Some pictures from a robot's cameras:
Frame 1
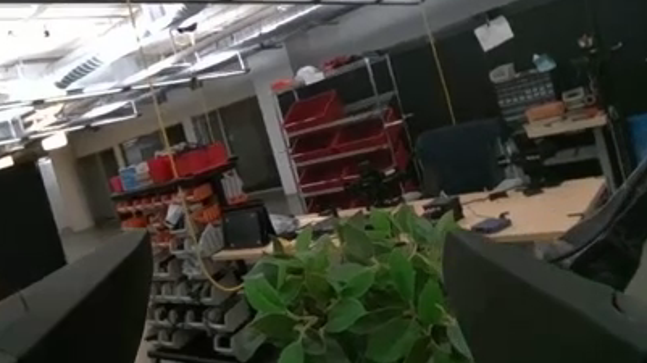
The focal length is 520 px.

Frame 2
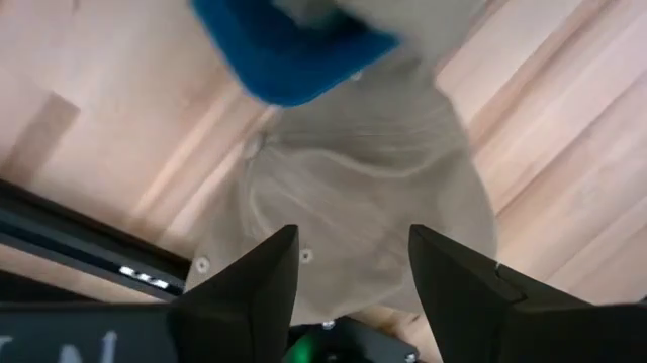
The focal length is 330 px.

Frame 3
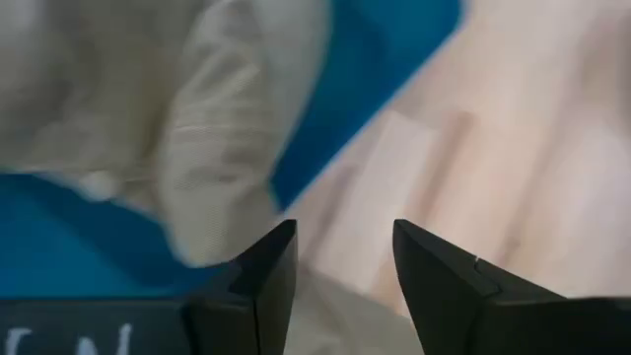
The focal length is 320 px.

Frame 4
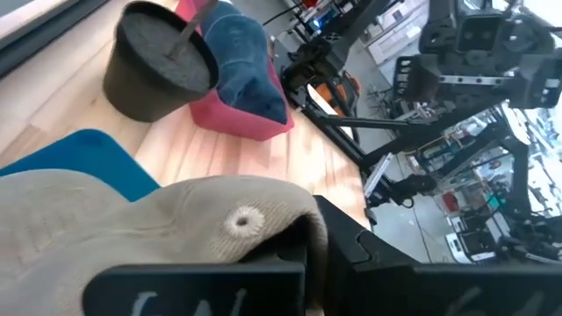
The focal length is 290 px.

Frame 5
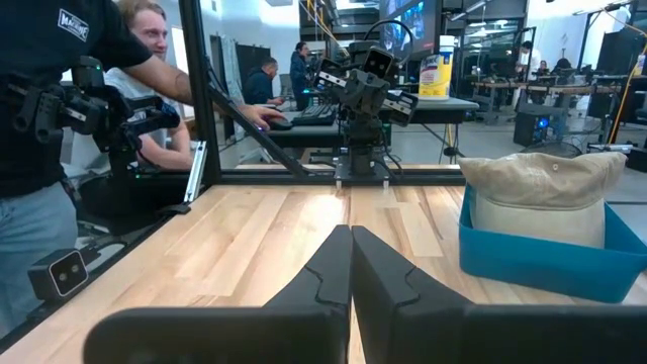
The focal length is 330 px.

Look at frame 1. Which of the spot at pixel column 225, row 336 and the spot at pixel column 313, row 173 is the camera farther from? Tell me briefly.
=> The spot at pixel column 313, row 173.
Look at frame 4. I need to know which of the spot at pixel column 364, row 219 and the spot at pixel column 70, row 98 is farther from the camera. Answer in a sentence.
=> The more distant is the spot at pixel column 364, row 219.
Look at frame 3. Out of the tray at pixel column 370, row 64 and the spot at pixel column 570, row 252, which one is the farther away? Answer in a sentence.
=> The spot at pixel column 570, row 252 is farther.
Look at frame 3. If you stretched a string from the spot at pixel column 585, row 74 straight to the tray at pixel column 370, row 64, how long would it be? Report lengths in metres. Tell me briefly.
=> Best guess: 0.20 metres.
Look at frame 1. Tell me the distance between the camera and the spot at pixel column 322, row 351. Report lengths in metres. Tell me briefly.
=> About 0.37 metres.
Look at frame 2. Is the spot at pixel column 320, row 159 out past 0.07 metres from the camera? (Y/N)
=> Y
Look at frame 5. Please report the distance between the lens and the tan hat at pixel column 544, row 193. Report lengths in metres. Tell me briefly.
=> About 0.42 metres.
